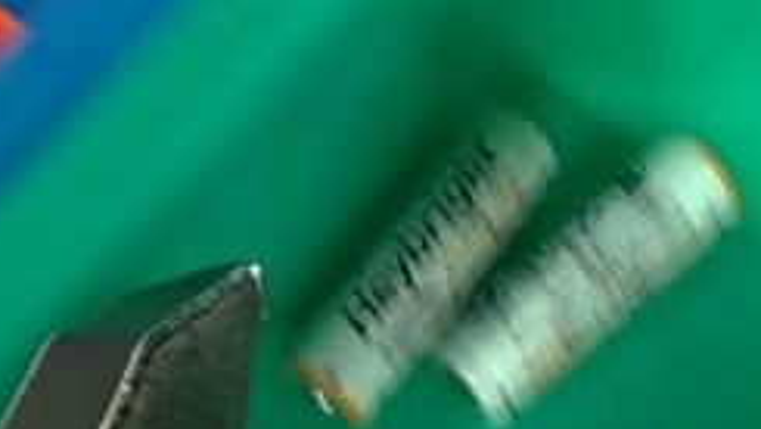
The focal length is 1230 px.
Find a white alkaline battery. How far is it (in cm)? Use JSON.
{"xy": [442, 244], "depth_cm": 17.6}
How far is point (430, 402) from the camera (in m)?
0.179
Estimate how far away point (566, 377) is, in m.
0.182
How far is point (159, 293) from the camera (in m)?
0.091
